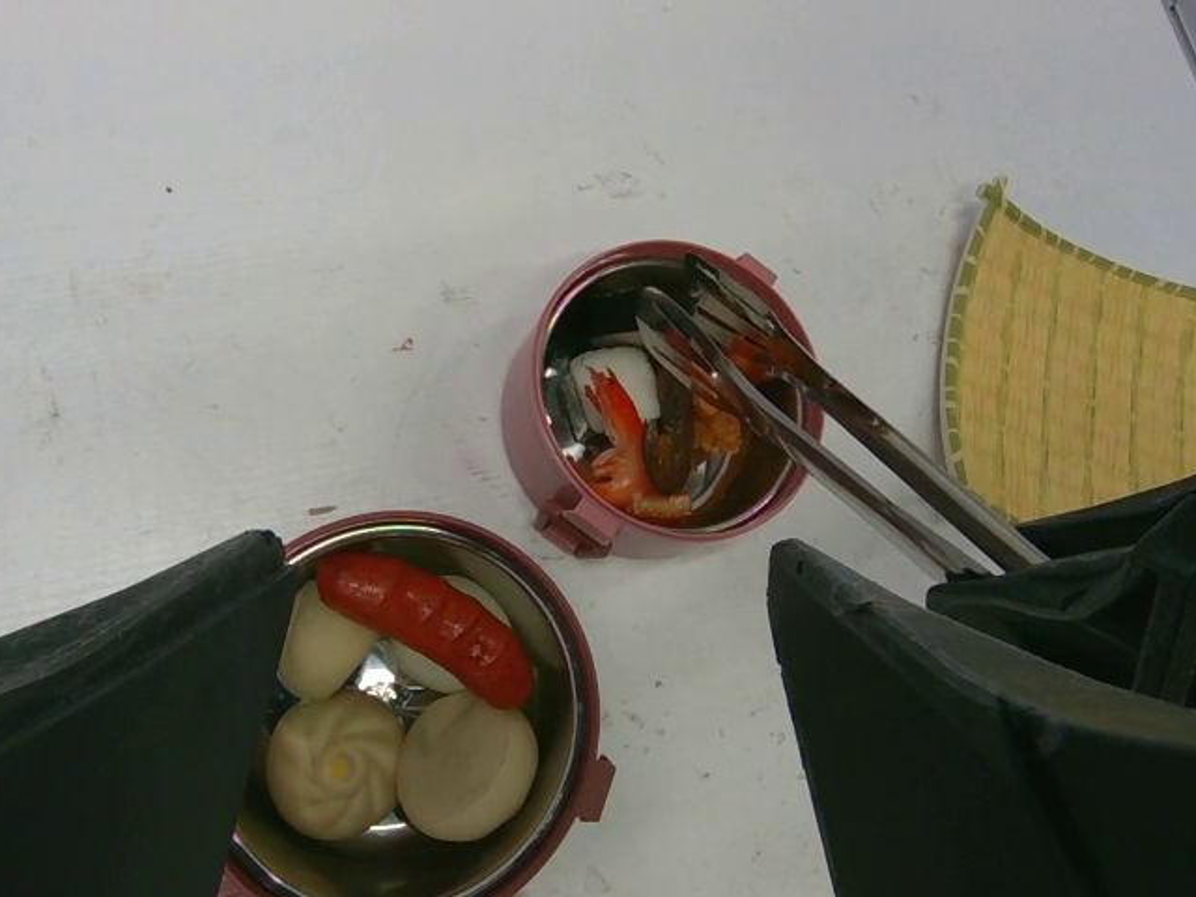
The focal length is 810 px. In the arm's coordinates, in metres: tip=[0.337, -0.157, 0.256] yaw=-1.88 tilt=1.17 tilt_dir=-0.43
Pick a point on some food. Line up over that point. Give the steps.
Food: pixel (471, 752)
Going straight down, the gripper lands at: (422, 615)
Gap right in the picture ~ 0.024 m
Gap up in the picture ~ -0.050 m
Picture right, in the arm's axes = (cos(yaw), sin(yaw)) = (cos(-1.88), sin(-1.88)) = (-0.304, -0.953)
Picture up, in the arm's axes = (-sin(yaw), cos(yaw)) = (0.953, -0.304)
Move = gap right * picture right + gap up * picture up = 0.024 * (-0.304, -0.953) + (-0.050) * (0.953, -0.304) = (-0.055, -0.008) m
Goal = tip + move = (0.337, -0.157) + (-0.055, -0.008) = (0.282, -0.165) m
Distance to move = sqrt((-0.055)**2 + (-0.008)**2) = 0.056 m
Lined up before the move (within 0.02 m)? 0.056 >= 0.02, so no
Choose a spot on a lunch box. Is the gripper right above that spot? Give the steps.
Lunch box: pixel (752, 484)
Going straight down, the gripper lands at: (422, 615)
Gap right in the picture ~ 0.166 m
Gap up in the picture ~ 0.072 m
Picture right, in the arm's axes = (cos(yaw), sin(yaw)) = (cos(-1.88), sin(-1.88)) = (-0.304, -0.953)
Picture up, in the arm's axes = (-sin(yaw), cos(yaw)) = (0.953, -0.304)
Move = gap right * picture right + gap up * picture up = 0.166 * (-0.304, -0.953) + 0.072 * (0.953, -0.304) = (0.018, -0.180) m
Goal = tip + move = (0.337, -0.157) + (0.018, -0.180) = (0.355, -0.337) m
Distance to move = sqrt(0.018**2 + (-0.180)**2) = 0.181 m
Lined up (within 0.02 m)? 0.181 >= 0.02, so no
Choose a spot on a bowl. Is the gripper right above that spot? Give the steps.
Bowl: pixel (559, 804)
Going straight down, the gripper lands at: (422, 615)
Gap right in the picture ~ 0.052 m
Gap up in the picture ~ -0.066 m
Picture right, in the arm's axes = (cos(yaw), sin(yaw)) = (cos(-1.88), sin(-1.88)) = (-0.304, -0.953)
Picture up, in the arm's axes = (-sin(yaw), cos(yaw)) = (0.953, -0.304)
Move = gap right * picture right + gap up * picture up = 0.052 * (-0.304, -0.953) + (-0.066) * (0.953, -0.304) = (-0.079, -0.029) m
Goal = tip + move = (0.337, -0.157) + (-0.079, -0.029) = (0.258, -0.186) m
Distance to move = sqrt((-0.079)**2 + (-0.029)**2) = 0.084 m
Lined up (within 0.02 m)? 0.084 >= 0.02, so no
